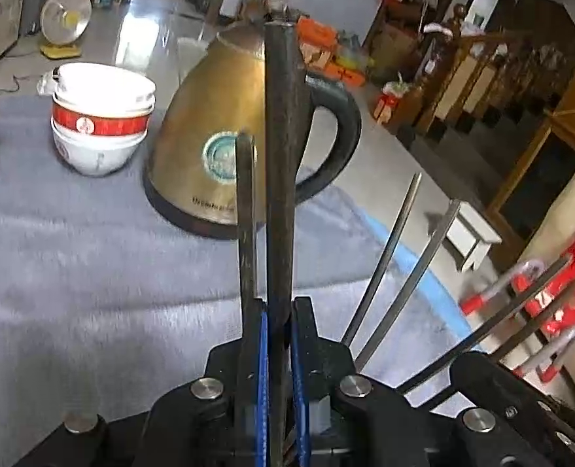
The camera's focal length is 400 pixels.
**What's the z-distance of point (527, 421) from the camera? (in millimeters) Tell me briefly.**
The range from the camera to point (527, 421) is 117mm.

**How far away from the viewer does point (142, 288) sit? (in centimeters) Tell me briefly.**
The camera is separated from point (142, 288) by 34.1cm.

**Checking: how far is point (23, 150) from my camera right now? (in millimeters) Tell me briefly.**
The z-distance from the camera to point (23, 150) is 404mm.

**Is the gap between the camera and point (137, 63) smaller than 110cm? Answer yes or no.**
No.

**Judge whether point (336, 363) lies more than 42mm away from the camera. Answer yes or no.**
Yes.

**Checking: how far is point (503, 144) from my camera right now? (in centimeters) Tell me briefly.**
Point (503, 144) has a depth from the camera of 268.6cm.

